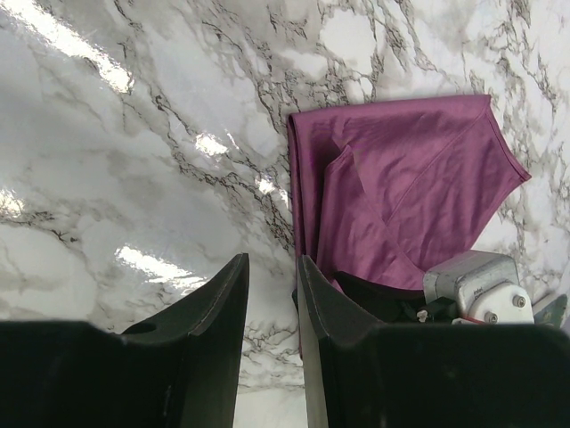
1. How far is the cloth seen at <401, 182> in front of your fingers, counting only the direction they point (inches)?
6.6 in along the approach axis.
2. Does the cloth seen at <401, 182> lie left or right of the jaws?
For the cloth seen at <401, 182>, it's right.
